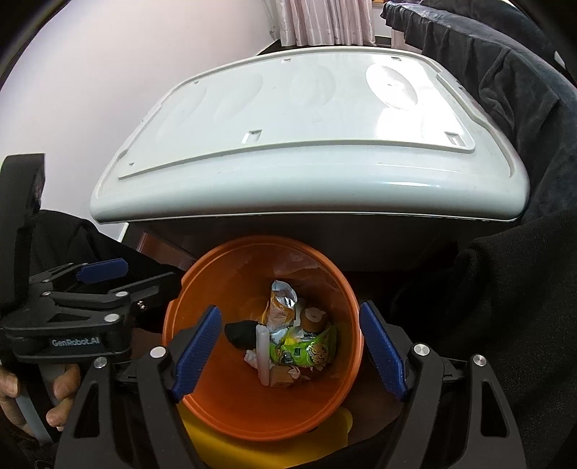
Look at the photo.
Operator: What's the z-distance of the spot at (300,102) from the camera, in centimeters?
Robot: 24.4cm
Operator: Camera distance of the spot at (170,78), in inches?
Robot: 24.1in
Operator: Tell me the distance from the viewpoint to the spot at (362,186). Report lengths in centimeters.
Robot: 16.5cm
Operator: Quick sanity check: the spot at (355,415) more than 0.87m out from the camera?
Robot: nope
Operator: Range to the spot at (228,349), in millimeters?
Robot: 380mm
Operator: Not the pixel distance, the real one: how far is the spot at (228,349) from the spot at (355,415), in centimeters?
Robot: 31.4cm
